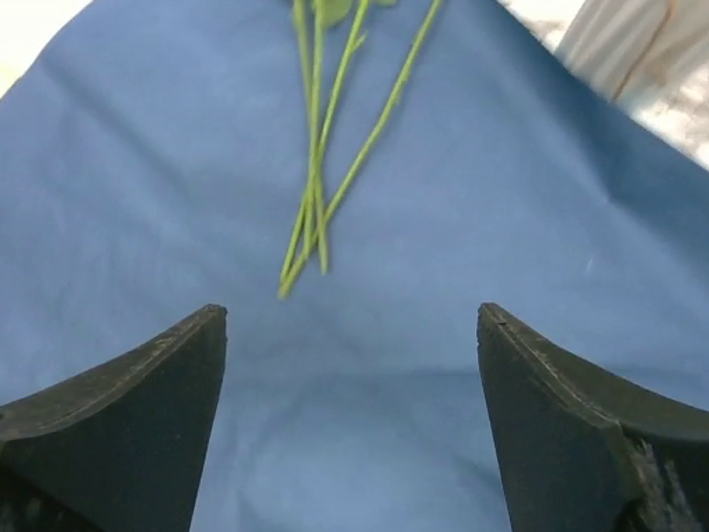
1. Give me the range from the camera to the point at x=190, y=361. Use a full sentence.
The point at x=190, y=361 has a depth from the camera of 12.0 centimeters.
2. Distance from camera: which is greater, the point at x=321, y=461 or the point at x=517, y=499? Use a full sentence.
Comparing the point at x=517, y=499 and the point at x=321, y=461, the more distant object is the point at x=321, y=461.
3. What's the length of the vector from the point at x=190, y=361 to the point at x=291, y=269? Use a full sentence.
Between the point at x=190, y=361 and the point at x=291, y=269, the distance is 28.1 centimeters.
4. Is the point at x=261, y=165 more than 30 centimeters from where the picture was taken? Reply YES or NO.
YES
